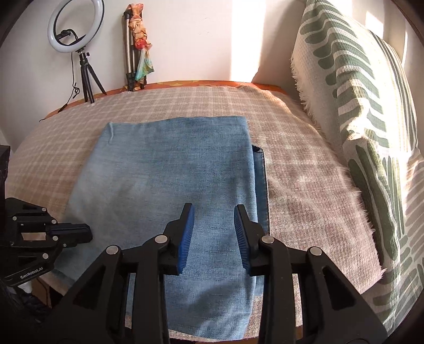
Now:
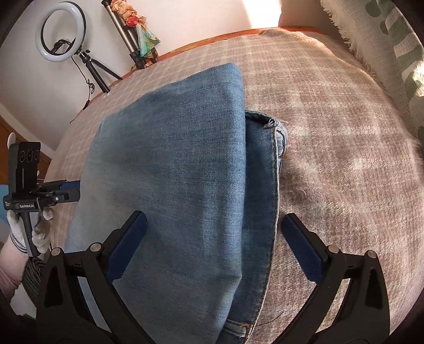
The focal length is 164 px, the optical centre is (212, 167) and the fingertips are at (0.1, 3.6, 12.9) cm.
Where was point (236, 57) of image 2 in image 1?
[220, 105]
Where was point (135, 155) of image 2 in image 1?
[165, 160]
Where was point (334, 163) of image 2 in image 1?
[287, 178]
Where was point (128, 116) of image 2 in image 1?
[155, 129]
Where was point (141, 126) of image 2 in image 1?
[176, 139]
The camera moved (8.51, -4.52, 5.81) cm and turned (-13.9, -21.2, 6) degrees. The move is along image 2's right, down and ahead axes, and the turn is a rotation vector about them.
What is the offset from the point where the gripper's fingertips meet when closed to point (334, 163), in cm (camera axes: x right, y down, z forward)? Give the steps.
Match in image 1: (287, 178)
Lens distortion: too large to triangulate
Estimated depth: about 11.2 cm
Right of the camera: about 10.4 cm
Down from the camera: about -0.3 cm
Offset = (right, down, depth) - fingertips = (10.4, -0.3, 11.2) - (0.1, 3.6, 12.9) = (10.3, -3.9, -1.7) cm
Is that point where the fingertips would close? no
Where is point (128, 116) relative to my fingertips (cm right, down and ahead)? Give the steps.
Match in image 1: (155, 129)
Lens distortion: too large to triangulate
Estimated depth: about 15.2 cm
Right of the camera: about -9.0 cm
Down from the camera: about -5.5 cm
Offset = (right, down, depth) - fingertips = (-9.0, -5.5, 15.2) - (0.1, 3.6, 12.9) = (-9.1, -9.1, 2.3) cm
Is that point where the fingertips would close? no
